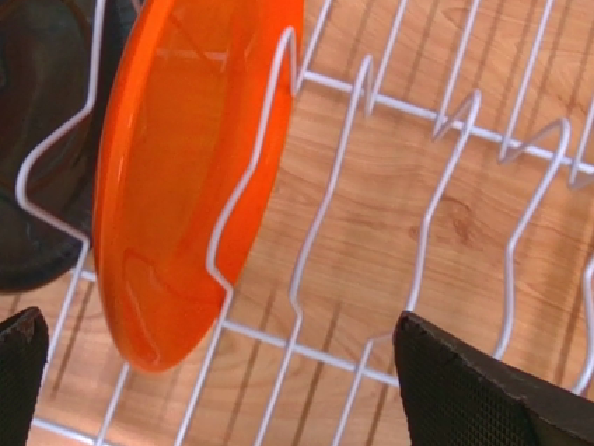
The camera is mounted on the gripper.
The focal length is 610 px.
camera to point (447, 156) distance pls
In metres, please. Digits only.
0.290
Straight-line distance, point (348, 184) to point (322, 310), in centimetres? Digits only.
5.8
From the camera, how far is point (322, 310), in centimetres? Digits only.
27.1
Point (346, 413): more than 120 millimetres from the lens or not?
yes
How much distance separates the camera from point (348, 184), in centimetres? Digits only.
28.1
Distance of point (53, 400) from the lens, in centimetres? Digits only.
24.8
